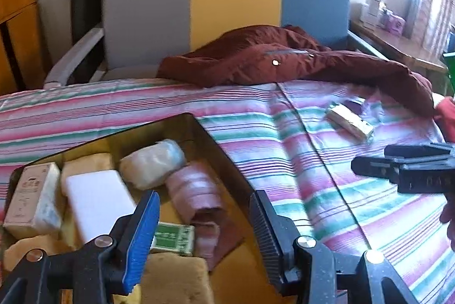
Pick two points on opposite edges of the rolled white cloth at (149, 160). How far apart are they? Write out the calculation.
Actual size ≈ 5.0 cm
Edge pixels: (144, 147), (161, 185)
Apparent size = sqrt((161 - 144)^2 + (185 - 147)^2) = 42 px
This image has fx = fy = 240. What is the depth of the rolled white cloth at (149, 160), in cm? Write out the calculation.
Distance = focal length * actual size / apparent size = 240 * 5.0 / 42 = 28.6 cm
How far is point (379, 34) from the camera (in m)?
0.96
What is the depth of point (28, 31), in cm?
92.5
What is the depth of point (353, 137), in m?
0.37
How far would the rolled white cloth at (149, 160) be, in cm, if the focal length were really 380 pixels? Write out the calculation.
Distance = focal length * actual size / apparent size = 380 * 5.0 / 42 = 45.2 cm
